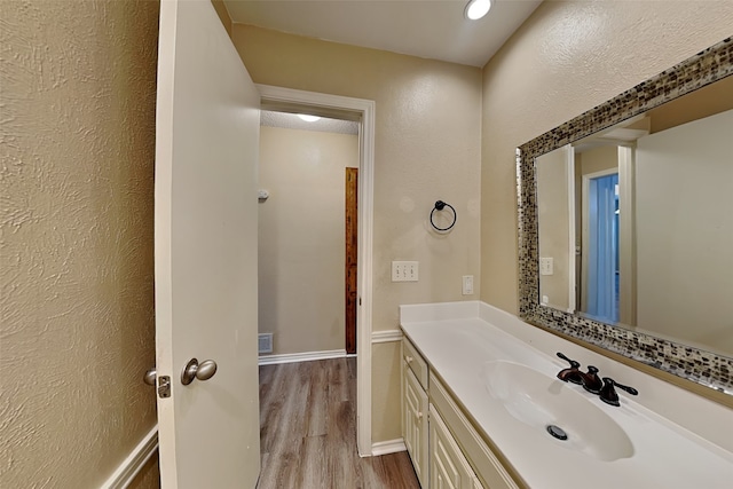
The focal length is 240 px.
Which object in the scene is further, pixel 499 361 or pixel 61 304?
pixel 499 361

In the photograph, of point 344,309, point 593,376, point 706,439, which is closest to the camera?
point 706,439

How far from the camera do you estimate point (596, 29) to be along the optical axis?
926 mm

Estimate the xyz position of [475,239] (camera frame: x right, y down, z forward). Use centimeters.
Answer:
(72, -3, 159)

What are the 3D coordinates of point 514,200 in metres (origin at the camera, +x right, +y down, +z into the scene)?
(0.81, -0.24, 1.33)

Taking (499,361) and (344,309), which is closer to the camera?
(499,361)

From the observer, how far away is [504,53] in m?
1.39

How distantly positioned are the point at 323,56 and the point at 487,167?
1180 mm

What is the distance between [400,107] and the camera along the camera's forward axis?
148 cm

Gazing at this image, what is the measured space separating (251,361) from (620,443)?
4.64ft

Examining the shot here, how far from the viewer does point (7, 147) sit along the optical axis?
16.3 inches

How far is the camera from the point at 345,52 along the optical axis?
1426 millimetres

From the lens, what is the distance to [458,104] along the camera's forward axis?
1559 millimetres

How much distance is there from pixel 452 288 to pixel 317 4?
1696 millimetres

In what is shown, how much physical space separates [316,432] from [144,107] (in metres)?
2.00

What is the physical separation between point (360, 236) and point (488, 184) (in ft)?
2.84

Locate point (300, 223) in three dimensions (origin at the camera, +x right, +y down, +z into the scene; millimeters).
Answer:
(-712, -223, 2629)

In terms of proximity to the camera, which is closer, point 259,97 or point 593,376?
point 593,376

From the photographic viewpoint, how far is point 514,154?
1.33m

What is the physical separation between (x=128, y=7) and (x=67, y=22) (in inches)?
9.8

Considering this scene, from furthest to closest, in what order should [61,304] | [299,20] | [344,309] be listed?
[344,309]
[299,20]
[61,304]

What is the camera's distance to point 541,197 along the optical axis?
3.91 feet

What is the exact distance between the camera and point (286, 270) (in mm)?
2611
